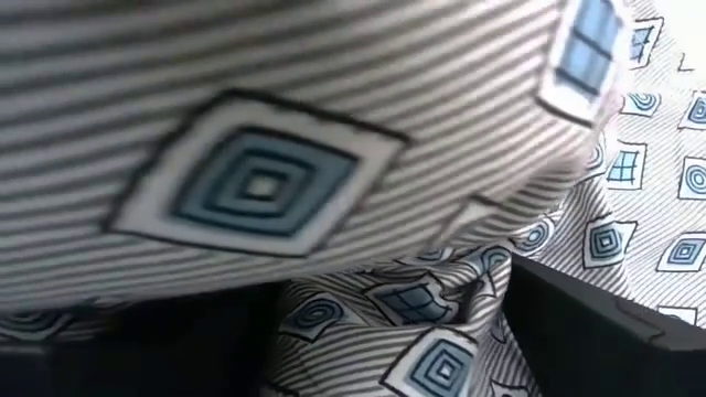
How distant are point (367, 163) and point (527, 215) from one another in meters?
0.037

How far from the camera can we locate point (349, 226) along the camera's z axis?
53 millimetres

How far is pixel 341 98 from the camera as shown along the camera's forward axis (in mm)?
42

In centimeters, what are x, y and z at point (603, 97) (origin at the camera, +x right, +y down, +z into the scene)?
(4.2, -1.8, 6.0)

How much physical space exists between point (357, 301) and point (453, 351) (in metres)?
0.021

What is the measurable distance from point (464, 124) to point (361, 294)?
43 millimetres

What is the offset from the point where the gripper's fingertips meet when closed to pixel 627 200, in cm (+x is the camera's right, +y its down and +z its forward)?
(7.9, -2.0, 0.7)

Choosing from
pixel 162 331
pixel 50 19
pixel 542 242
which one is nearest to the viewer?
pixel 50 19

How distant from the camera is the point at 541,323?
0.085 metres

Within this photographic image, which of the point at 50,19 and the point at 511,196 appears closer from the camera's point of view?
the point at 50,19

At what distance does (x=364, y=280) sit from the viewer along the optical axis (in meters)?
0.076

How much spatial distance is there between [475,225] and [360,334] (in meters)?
0.031

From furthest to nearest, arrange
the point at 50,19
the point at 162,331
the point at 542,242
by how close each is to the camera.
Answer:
1. the point at 542,242
2. the point at 162,331
3. the point at 50,19

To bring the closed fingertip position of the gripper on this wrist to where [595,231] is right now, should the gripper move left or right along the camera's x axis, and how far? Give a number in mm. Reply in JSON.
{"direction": "right", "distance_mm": 63}

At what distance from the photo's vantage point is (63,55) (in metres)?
0.034

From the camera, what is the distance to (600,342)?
2.65 inches

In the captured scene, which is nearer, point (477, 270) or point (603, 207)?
point (477, 270)

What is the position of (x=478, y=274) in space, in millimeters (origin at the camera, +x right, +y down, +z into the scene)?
(26, 15, 76)

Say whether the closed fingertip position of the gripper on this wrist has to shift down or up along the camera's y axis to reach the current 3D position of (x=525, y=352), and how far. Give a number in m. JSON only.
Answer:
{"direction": "down", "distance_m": 0.020}

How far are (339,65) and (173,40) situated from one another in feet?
0.056

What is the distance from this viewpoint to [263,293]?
0.084 metres

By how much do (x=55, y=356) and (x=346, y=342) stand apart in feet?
0.149

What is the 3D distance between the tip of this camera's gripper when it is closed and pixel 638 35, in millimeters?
121

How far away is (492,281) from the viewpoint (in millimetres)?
77

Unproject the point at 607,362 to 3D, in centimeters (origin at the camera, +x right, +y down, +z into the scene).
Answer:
(4.7, 3.0, 6.6)

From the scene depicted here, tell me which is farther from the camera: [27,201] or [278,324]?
[278,324]

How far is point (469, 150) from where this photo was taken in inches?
2.03
